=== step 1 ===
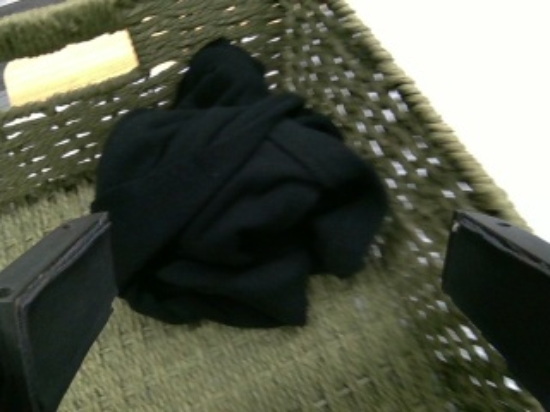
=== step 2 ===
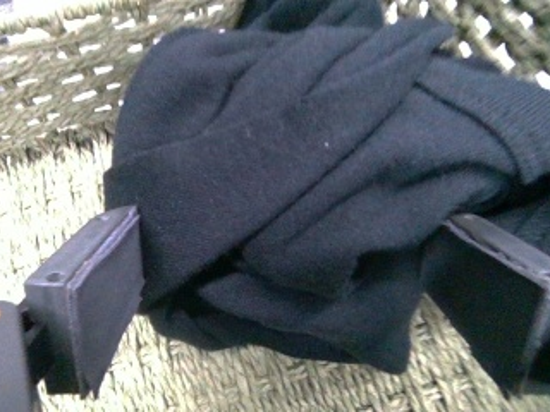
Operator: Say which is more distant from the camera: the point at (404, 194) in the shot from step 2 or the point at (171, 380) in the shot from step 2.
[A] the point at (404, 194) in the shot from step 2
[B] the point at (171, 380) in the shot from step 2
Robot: B
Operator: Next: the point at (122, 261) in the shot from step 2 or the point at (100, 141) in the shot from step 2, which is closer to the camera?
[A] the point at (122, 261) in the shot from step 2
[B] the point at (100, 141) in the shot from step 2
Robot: A
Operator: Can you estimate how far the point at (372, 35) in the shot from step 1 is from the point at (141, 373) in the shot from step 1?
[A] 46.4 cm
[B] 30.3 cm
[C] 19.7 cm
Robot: C
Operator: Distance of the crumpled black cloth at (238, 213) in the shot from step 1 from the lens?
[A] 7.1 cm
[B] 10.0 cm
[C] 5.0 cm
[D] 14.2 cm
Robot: D
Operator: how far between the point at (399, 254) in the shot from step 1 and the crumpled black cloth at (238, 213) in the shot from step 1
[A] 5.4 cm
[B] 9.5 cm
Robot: B
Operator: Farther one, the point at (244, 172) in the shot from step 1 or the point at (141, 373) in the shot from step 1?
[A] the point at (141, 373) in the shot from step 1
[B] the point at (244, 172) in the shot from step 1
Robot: A
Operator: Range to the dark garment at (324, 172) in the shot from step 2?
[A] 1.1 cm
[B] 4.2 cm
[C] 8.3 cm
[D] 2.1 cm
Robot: C
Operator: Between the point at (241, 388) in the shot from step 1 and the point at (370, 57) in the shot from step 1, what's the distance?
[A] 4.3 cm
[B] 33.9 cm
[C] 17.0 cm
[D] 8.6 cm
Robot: C
